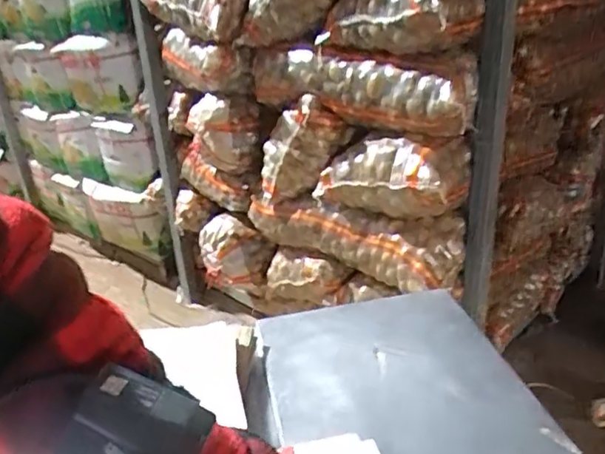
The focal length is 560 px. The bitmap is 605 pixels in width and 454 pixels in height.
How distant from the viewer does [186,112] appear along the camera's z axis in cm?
204.0

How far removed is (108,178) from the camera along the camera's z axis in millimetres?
2748

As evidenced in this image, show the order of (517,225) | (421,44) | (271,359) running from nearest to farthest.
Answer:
(271,359) < (421,44) < (517,225)

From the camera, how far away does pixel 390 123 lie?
1299mm

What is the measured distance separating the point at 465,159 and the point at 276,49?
636 mm

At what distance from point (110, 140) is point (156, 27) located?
0.698m

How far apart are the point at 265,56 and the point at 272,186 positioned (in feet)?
1.270

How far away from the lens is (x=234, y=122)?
6.010 ft

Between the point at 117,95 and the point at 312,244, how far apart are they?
4.477 feet

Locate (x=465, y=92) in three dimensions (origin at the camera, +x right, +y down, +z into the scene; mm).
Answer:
(374, -309, 1280)

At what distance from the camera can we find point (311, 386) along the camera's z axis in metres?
0.787

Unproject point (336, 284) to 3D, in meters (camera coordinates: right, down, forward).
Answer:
(0.097, 0.166, 1.618)

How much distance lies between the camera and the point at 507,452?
0.638 metres

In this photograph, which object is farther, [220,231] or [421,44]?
[220,231]

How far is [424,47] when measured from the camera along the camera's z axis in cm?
114.6

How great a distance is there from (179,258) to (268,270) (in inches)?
29.02

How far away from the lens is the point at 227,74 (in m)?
1.836

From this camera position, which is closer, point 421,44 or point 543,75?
point 421,44

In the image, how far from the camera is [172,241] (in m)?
2.472

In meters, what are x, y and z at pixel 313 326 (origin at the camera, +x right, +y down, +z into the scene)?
(0.019, 0.161, 0.906)

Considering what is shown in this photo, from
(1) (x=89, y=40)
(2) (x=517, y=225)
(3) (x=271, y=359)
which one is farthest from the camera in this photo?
(1) (x=89, y=40)

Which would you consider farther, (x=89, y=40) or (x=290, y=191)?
(x=89, y=40)

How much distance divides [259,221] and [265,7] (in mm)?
651
